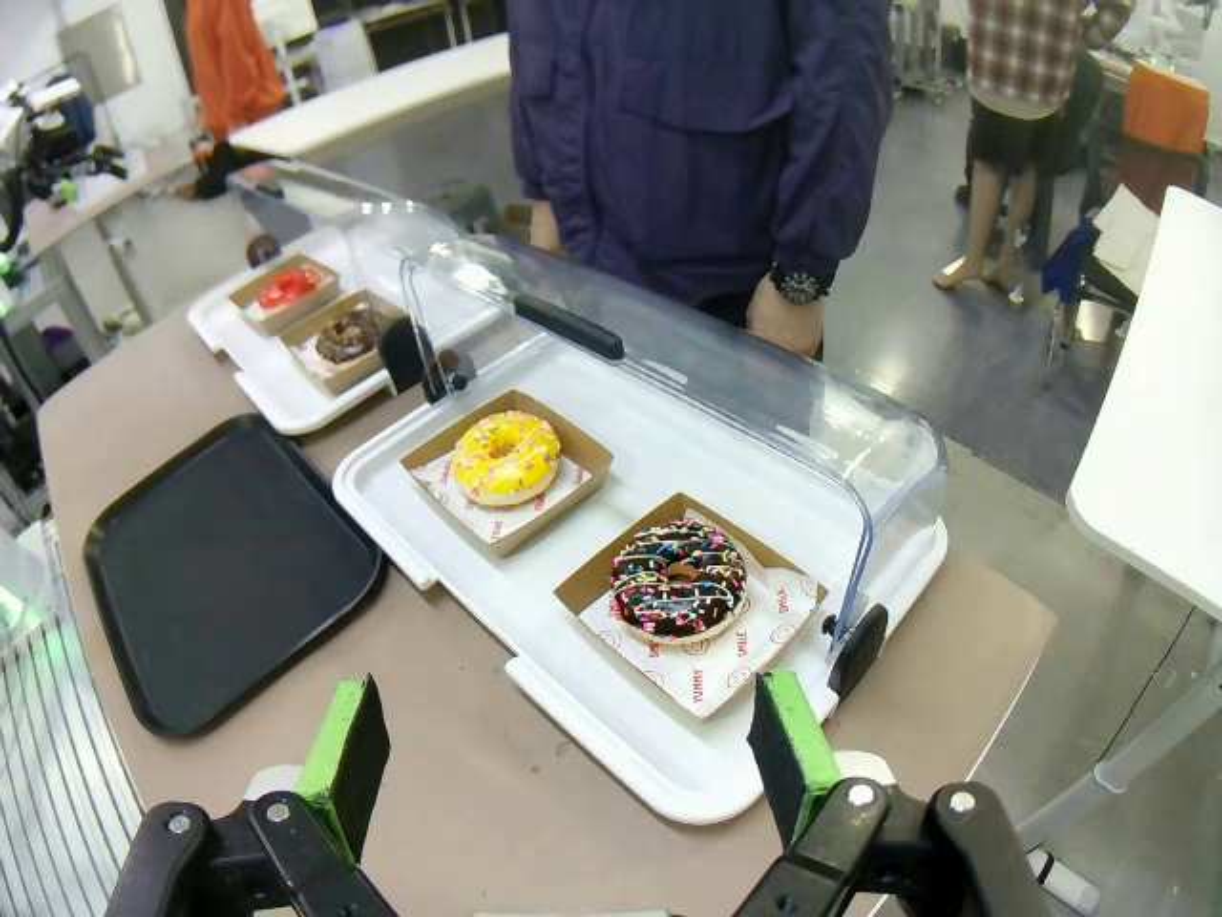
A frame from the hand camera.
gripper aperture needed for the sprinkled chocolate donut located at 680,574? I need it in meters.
0.089 m
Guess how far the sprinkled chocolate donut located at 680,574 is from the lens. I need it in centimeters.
46.1 cm
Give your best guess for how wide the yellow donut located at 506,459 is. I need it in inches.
3.5 in
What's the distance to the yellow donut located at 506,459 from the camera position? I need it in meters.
0.565 m
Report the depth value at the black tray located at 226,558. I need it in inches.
22.3 in
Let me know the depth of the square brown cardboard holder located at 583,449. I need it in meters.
0.582 m
